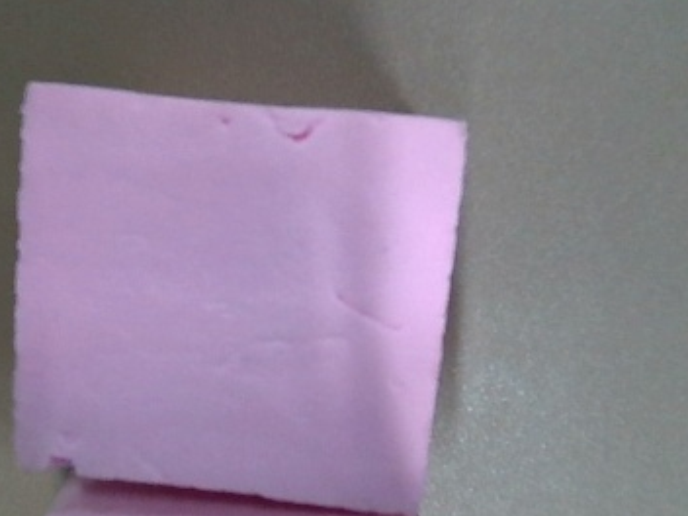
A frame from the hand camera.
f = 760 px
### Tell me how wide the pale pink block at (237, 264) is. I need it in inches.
around 2.5 in

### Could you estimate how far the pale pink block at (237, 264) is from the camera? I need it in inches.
around 4.3 in

